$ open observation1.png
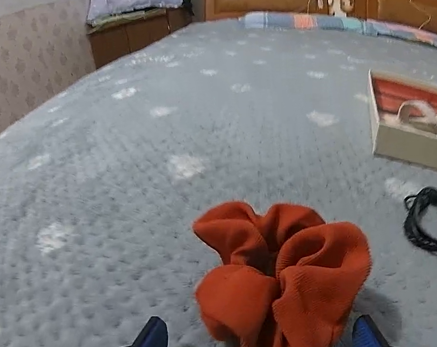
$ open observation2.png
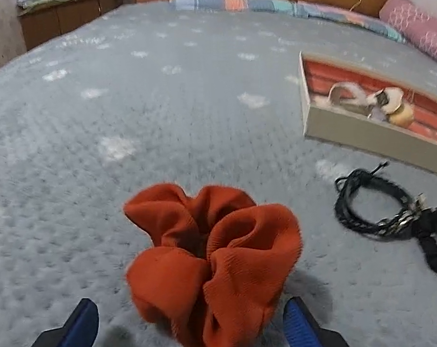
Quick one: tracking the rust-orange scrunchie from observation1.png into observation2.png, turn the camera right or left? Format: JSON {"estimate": "left"}
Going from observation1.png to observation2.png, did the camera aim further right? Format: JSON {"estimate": "yes"}
